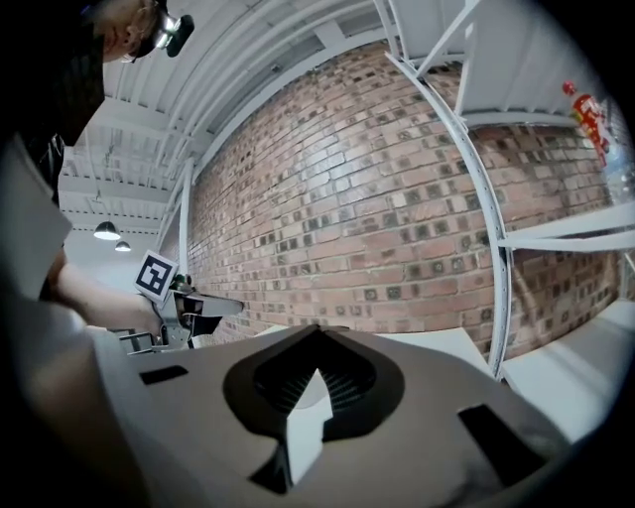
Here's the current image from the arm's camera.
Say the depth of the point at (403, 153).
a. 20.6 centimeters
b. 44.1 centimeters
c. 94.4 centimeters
b
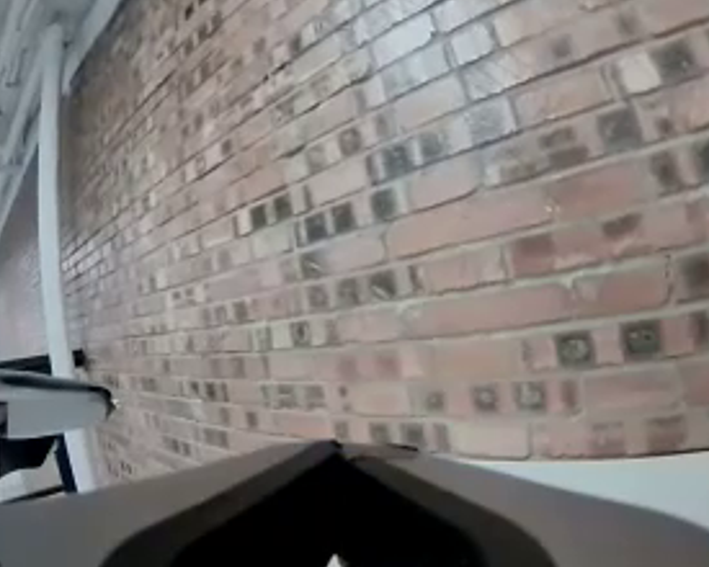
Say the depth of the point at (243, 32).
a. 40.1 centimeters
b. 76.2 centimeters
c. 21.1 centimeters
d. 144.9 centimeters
b
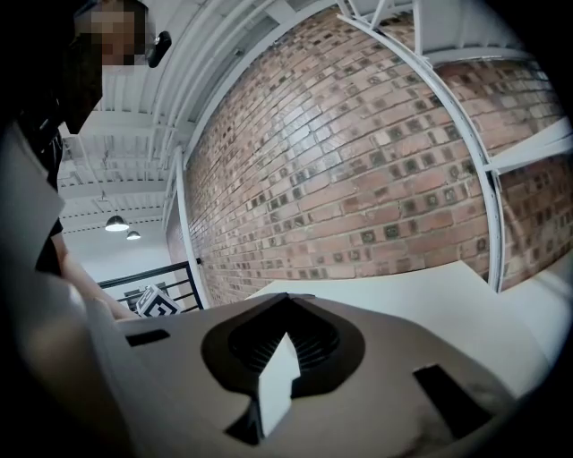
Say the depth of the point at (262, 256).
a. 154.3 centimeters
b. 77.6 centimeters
b
